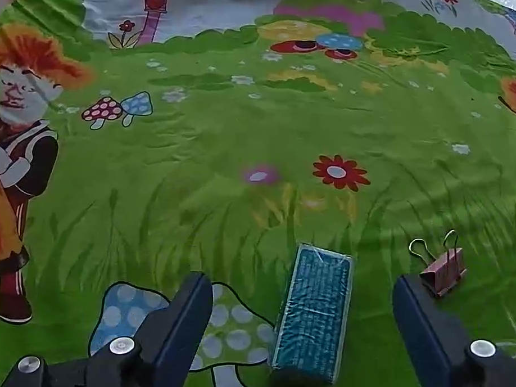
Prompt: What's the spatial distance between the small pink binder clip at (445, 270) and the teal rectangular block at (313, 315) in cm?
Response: Roughly 9.6 centimetres

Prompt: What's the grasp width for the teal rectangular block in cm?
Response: Roughly 3.2 centimetres

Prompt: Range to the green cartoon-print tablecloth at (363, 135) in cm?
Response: Roughly 28.1 centimetres

